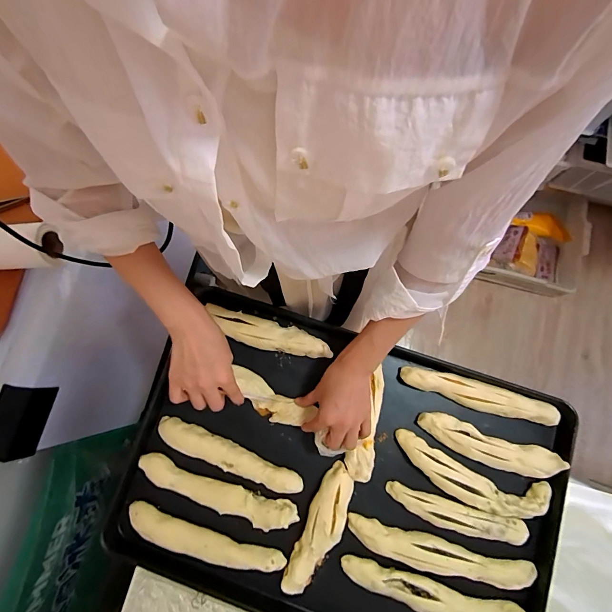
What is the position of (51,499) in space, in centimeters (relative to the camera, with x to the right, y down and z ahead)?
(-46.7, 35.6, 63.9)

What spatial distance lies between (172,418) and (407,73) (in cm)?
52.9

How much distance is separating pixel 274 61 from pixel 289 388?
0.45 m

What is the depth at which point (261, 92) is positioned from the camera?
0.18 metres

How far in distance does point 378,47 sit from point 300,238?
0.608 feet

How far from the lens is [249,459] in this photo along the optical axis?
1.666 ft

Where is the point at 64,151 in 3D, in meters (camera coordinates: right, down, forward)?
(-0.192, -0.124, 0.278)

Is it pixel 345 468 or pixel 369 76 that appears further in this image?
pixel 345 468

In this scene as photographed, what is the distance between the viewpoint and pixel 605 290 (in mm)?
1366

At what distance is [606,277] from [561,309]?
0.740 ft

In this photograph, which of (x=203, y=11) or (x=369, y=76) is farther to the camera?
(x=369, y=76)

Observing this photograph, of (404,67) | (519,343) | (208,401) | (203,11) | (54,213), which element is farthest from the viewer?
(519,343)

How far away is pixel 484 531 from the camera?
484 millimetres

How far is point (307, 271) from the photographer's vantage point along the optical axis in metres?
0.34

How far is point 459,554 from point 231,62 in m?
0.61

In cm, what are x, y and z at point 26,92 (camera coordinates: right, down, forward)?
(-17.6, -13.5, 22.0)

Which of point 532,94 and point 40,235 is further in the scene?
point 40,235

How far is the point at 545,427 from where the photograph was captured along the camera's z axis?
51.9 cm

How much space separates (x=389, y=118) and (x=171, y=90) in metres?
0.11

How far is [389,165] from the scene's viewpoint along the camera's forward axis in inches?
7.53

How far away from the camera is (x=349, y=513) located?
501 millimetres

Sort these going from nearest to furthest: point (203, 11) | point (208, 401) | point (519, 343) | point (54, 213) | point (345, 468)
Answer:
point (203, 11) < point (54, 213) < point (208, 401) < point (345, 468) < point (519, 343)

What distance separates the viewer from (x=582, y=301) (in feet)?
4.47
